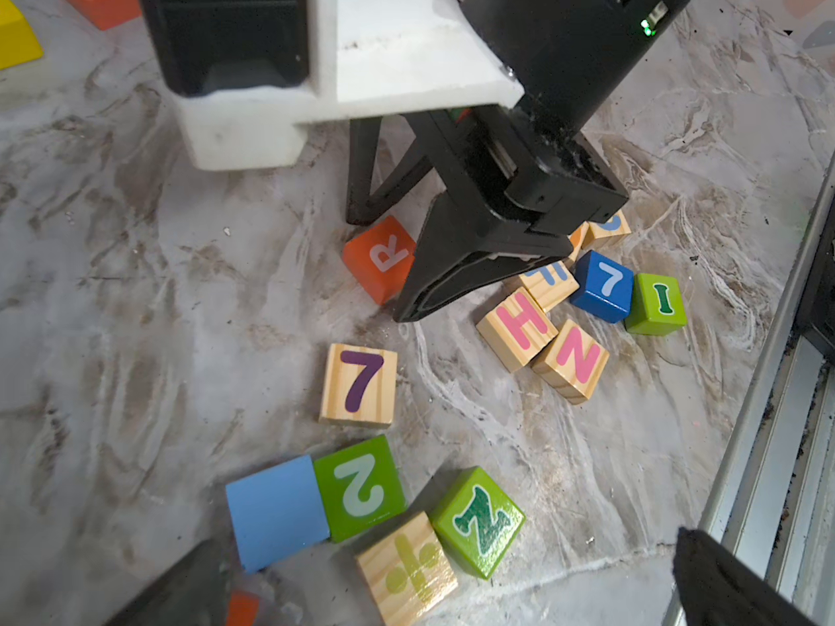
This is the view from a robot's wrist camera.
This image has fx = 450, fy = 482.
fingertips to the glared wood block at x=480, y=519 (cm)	8.9
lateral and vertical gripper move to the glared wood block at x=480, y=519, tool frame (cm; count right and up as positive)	[0.9, -6.4]
